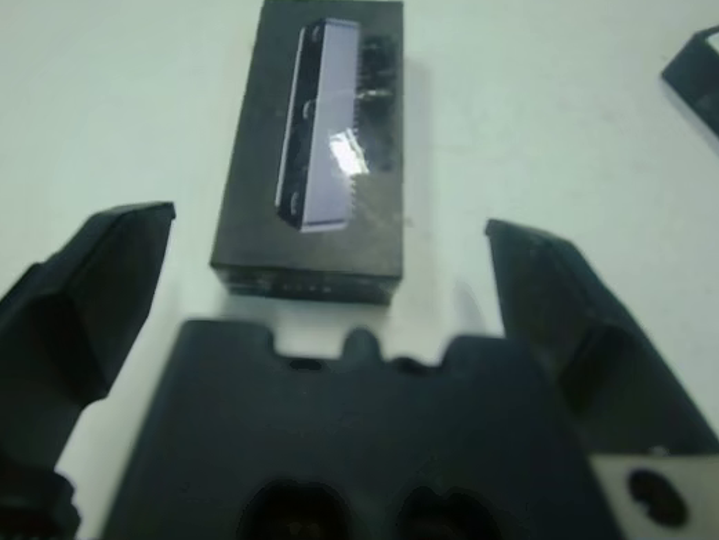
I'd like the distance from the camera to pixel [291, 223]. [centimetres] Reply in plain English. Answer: The camera sees pixel [291, 223] at a depth of 11.9 cm.
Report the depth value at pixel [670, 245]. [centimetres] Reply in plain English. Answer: Pixel [670, 245] appears at a camera distance of 14.5 cm.
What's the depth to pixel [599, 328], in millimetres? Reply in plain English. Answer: The estimated depth of pixel [599, 328] from the camera is 74 mm.
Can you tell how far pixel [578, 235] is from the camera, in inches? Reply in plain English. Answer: The estimated depth of pixel [578, 235] from the camera is 5.7 in.
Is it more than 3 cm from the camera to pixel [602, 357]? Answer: Yep.
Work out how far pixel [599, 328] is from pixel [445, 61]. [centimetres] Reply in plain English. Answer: The direct distance between pixel [599, 328] and pixel [445, 61] works out to 13.8 cm.
